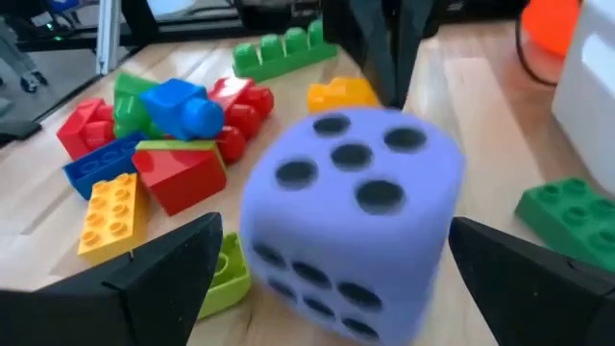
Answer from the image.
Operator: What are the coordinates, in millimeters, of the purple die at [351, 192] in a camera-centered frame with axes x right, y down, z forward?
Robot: (15, 6, 106)
